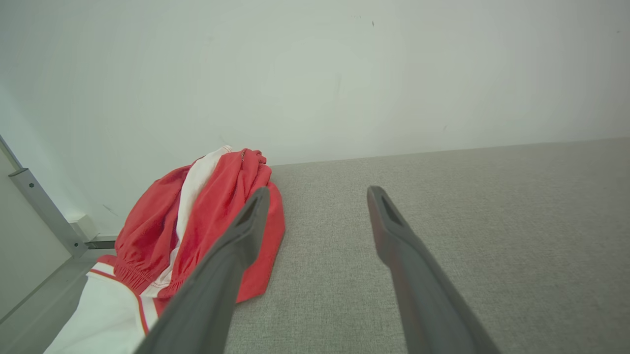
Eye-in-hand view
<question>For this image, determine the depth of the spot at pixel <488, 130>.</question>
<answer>about 611 millimeters</answer>
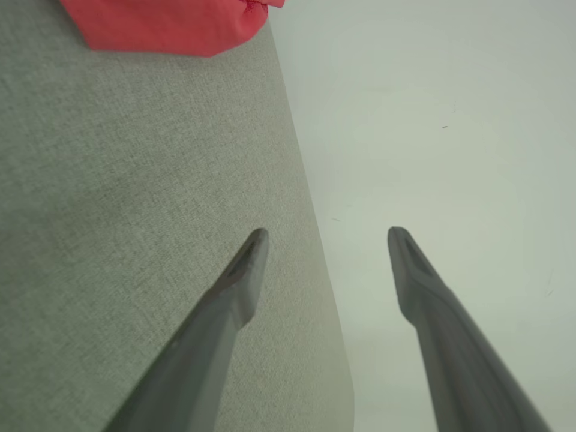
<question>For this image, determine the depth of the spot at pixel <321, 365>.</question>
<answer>about 443 millimeters</answer>
